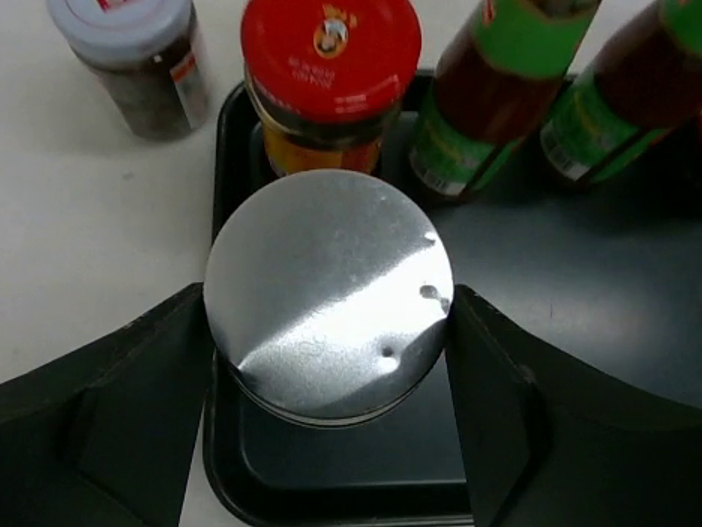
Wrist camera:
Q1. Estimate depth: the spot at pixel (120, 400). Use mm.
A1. 92

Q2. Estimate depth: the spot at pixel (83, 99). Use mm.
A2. 335

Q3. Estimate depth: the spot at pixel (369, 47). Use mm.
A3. 205

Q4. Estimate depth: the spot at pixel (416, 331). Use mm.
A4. 130

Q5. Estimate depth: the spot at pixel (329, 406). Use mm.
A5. 124

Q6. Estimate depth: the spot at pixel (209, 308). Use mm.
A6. 130

